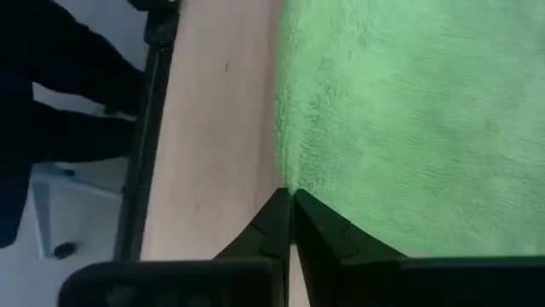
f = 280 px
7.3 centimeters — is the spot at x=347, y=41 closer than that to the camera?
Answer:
no
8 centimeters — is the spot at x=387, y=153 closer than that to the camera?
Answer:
no
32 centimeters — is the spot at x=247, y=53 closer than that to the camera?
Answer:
yes
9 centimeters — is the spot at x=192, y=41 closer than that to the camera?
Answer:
no
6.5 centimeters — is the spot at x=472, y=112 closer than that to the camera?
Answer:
no
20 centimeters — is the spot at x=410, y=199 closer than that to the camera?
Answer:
yes
